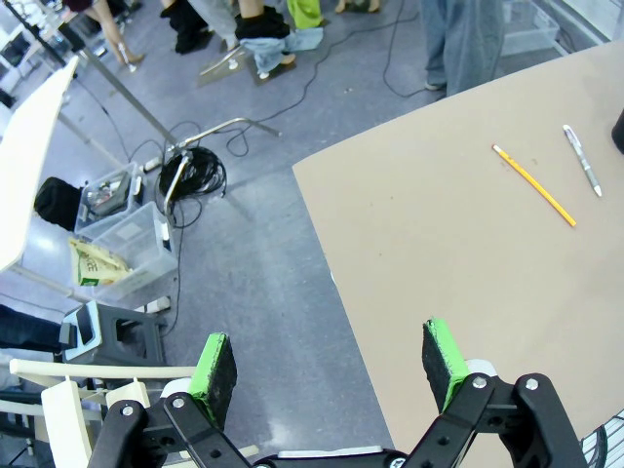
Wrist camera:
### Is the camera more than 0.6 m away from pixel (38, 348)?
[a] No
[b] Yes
[b] Yes

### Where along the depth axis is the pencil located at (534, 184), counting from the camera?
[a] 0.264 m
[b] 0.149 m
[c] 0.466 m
[c] 0.466 m

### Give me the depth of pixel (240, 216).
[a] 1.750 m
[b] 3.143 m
[a] 1.750 m

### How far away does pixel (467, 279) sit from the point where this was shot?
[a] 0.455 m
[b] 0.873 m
[a] 0.455 m

